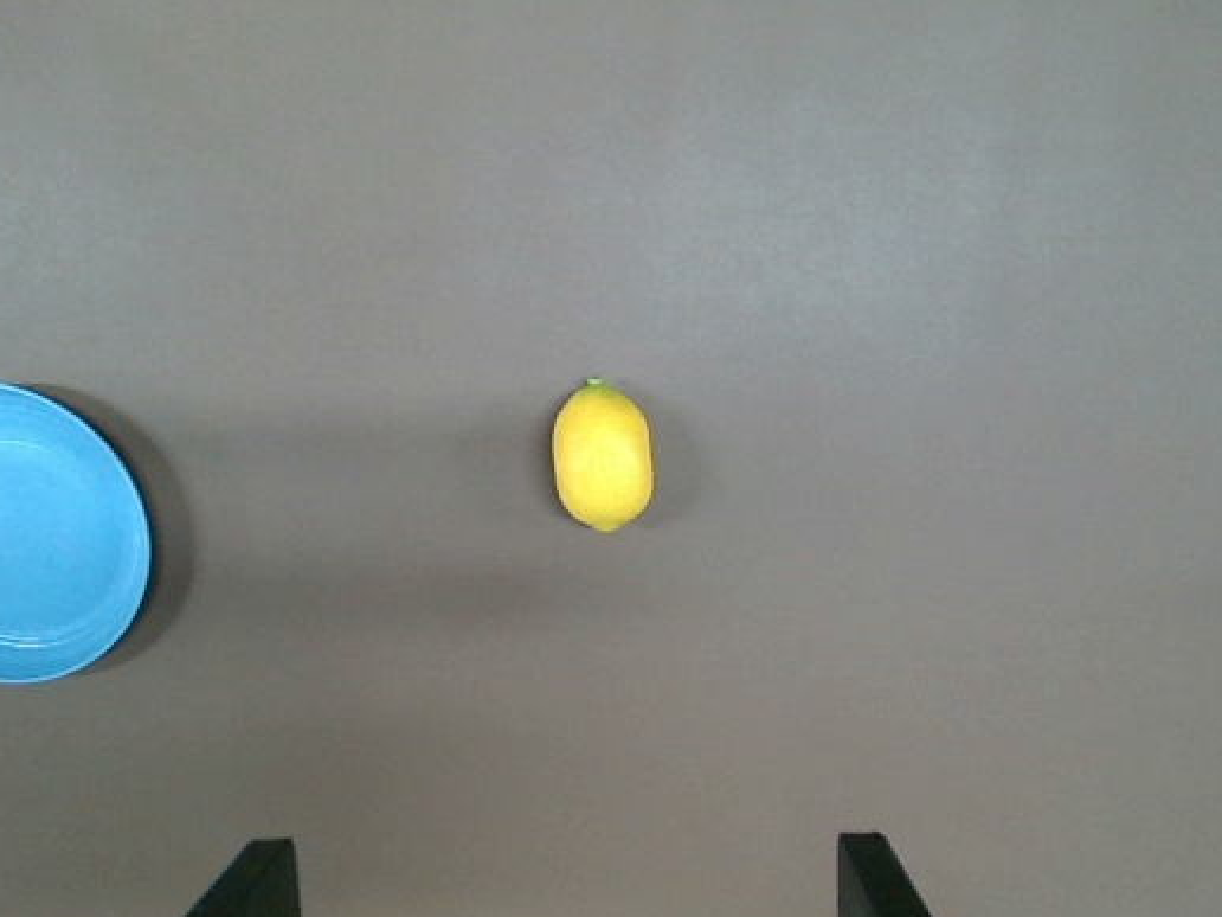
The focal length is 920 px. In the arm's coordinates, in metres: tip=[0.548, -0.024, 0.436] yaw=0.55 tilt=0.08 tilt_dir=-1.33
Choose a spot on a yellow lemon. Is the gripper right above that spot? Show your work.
Yellow lemon: pixel (605, 456)
Going straight down, the gripper lands at: (622, 487)
Offset right in the picture: about -0.010 m
Offset up in the picture: about 0.019 m
Picture right, in the arm's axes = (cos(yaw), sin(yaw)) = (cos(0.55), sin(0.55)) = (0.853, 0.523)
Picture up, in the arm's axes = (-sin(yaw), cos(yaw)) = (-0.523, 0.853)
Move = offset right * picture right + offset up * picture up = -0.010 * (0.853, 0.523) + 0.019 * (-0.523, 0.853) = (-0.018, 0.011) m
New position = tip + move = (0.548, -0.024) + (-0.018, 0.011) = (0.530, -0.013) m
Distance to move = sqrt((-0.018)^2 + 0.011^2) = 0.021 m
Lined up (within 0.02 m)? 0.021 >= 0.02, so no
